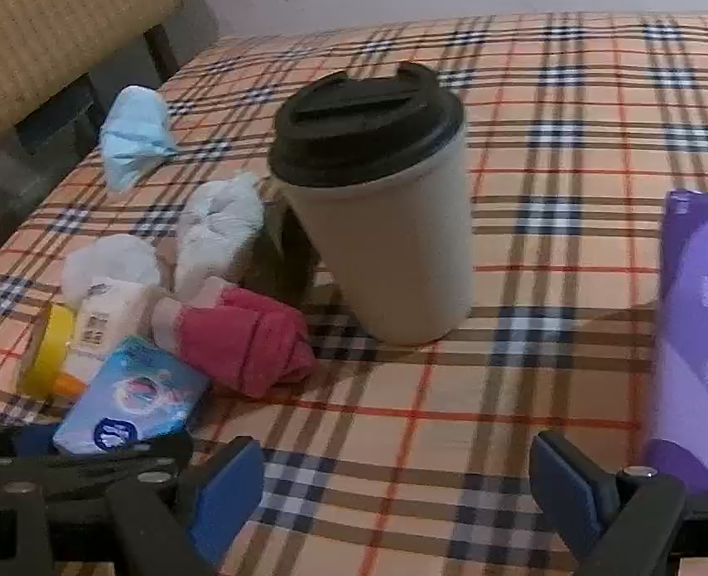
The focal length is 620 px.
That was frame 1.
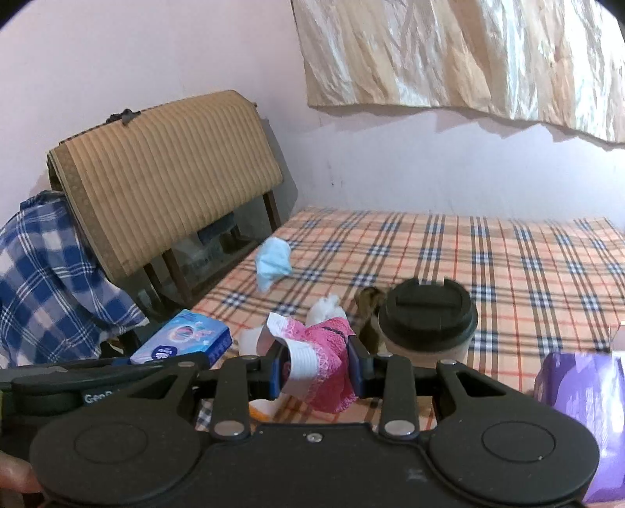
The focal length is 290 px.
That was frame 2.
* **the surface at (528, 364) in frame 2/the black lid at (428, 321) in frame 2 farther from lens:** The surface at (528, 364) in frame 2.
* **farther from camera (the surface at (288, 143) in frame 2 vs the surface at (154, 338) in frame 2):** The surface at (288, 143) in frame 2.
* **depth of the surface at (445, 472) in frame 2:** 4.0 centimeters.
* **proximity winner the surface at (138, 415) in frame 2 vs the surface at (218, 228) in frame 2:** The surface at (138, 415) in frame 2.
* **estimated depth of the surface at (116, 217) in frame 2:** 66.1 centimeters.
